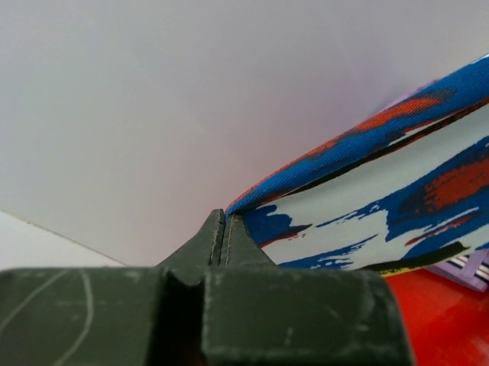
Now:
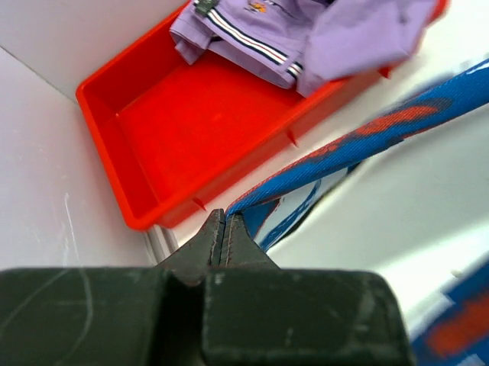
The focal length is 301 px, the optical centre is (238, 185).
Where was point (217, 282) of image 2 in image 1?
on the gripper
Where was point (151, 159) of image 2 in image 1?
out of view
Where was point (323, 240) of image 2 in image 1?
out of view
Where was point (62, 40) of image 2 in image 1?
hidden
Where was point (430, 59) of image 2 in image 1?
out of view
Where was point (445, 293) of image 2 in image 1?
out of view
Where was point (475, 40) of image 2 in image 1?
out of view
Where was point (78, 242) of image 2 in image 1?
out of view
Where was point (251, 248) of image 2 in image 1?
on the gripper
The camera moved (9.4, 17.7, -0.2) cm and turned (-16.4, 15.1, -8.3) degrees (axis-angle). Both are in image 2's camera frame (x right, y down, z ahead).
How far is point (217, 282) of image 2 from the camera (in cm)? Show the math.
Match in image 1: it moves with the camera, so can't triangulate
Depth by eye ~ 3.5 cm
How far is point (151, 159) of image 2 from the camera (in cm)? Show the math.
Match in image 1: out of view, so can't triangulate
Depth by eye ~ 46.2 cm
